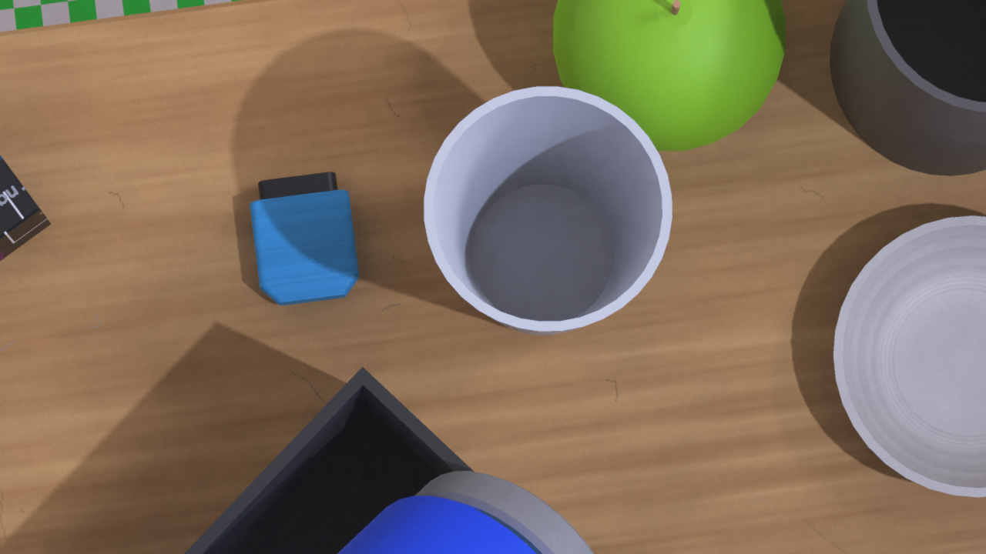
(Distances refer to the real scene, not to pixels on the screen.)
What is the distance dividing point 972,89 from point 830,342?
9.7cm

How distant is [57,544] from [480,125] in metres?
0.20

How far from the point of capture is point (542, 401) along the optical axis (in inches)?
45.37

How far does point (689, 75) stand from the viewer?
3.615 ft

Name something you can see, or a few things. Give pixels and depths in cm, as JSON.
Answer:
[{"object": "cup", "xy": [548, 209], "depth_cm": 115.7}]

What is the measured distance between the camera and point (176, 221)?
3.808 feet

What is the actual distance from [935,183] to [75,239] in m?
0.29

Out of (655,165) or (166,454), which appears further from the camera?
(166,454)

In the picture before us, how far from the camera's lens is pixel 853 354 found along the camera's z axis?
3.738 ft

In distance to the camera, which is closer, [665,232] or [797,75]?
[665,232]

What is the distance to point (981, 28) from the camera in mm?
1167

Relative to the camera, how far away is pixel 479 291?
1137 mm

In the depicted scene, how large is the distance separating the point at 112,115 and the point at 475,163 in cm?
13.8

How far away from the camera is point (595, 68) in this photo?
1.11m

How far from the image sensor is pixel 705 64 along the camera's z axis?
1.10 meters

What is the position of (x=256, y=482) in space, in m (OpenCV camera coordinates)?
(-0.073, 0.063, 1.073)

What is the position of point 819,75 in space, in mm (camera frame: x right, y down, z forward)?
(109, -67, 1169)
